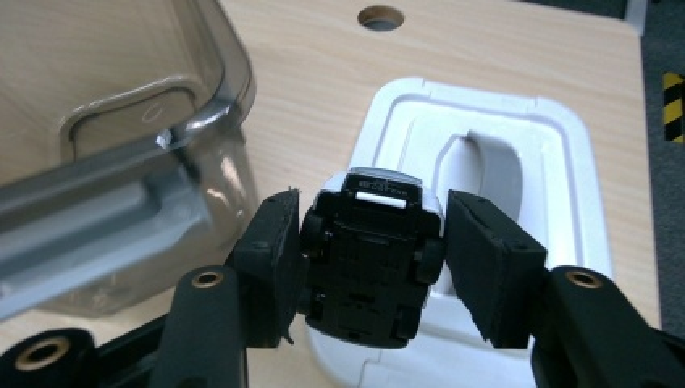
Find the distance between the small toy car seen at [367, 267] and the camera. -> 3.7 in
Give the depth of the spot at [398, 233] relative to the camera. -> 3.6 in
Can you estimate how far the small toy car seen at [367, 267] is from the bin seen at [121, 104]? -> 12.1 in
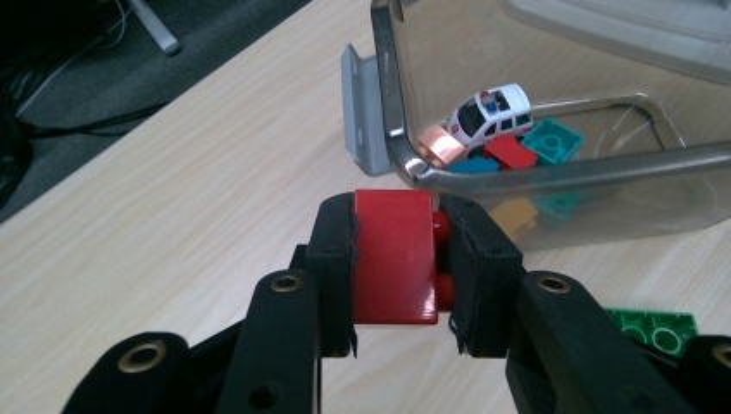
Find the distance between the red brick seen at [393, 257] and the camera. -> 3.7 in
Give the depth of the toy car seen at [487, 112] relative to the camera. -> 10.7 in
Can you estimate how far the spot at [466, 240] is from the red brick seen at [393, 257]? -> 0.7 in
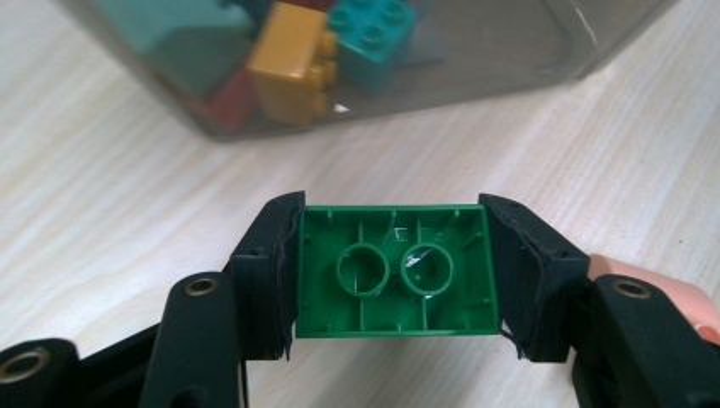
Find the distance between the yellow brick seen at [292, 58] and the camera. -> 5.0 in
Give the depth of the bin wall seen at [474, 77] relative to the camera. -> 6.6 in
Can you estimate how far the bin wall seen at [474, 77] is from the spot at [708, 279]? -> 4.7 in
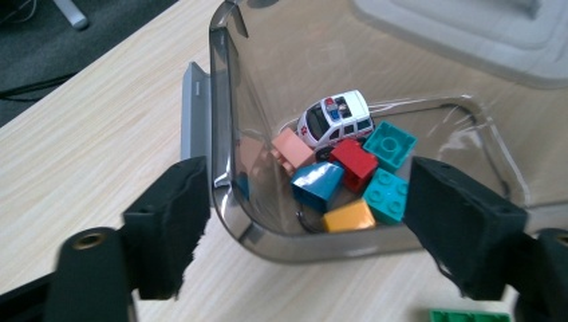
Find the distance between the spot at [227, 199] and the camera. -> 4.7 in
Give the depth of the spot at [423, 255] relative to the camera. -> 8.7 in
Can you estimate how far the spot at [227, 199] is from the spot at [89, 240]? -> 2.3 in
